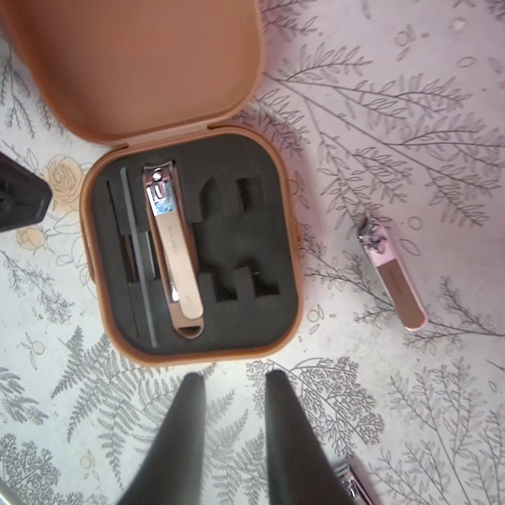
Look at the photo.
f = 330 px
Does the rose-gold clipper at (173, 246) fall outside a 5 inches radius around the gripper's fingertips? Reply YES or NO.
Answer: NO.
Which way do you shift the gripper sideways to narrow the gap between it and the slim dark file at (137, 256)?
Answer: Left.
